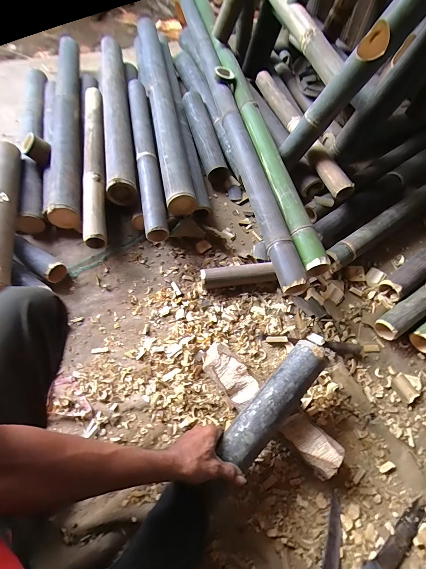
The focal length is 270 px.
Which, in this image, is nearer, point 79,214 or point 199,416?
point 199,416

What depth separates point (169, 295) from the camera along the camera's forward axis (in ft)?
2.347

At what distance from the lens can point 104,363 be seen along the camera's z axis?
639 mm

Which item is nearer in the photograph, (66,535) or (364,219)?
(66,535)

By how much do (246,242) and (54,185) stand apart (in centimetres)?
52.9

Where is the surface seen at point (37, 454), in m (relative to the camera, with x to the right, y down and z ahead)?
(-0.195, 0.190, 0.299)

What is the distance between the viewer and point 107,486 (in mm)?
359

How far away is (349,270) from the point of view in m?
0.746

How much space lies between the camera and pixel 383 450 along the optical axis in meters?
0.572

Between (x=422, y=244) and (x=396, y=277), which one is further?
(x=422, y=244)

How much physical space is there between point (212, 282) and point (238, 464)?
391 millimetres

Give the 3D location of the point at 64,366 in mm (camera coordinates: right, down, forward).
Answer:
(-350, 193, 632)

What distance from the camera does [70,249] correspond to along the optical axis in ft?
2.496

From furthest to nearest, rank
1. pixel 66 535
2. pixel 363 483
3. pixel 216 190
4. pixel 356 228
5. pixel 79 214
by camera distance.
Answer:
pixel 216 190
pixel 356 228
pixel 79 214
pixel 363 483
pixel 66 535

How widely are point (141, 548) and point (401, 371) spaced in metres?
0.645

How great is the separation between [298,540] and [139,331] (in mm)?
533

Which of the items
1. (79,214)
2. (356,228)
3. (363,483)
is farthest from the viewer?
(356,228)

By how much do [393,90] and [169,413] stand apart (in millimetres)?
929

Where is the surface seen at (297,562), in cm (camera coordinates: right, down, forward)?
(15.7, 51.4, 49.7)

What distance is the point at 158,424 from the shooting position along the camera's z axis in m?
0.588

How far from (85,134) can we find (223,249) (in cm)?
52.1

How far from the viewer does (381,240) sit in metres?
0.759

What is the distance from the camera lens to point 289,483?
549 millimetres
